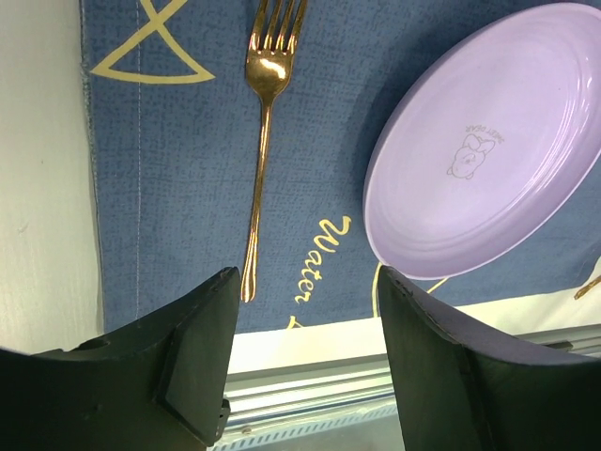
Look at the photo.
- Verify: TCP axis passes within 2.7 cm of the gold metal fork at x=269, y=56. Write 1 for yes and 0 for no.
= 0
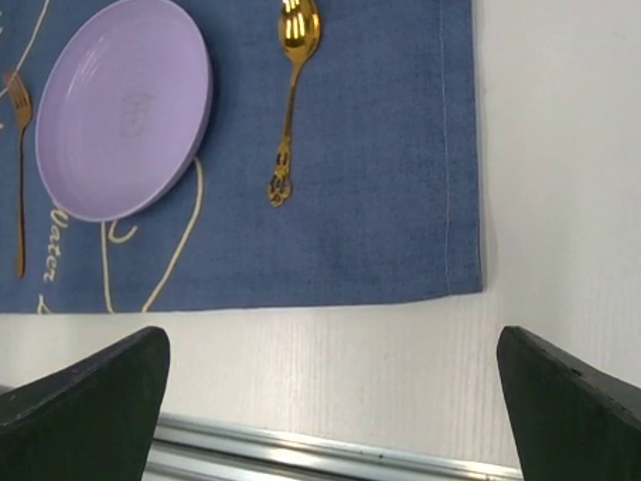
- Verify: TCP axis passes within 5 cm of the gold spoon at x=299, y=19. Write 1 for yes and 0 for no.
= 0
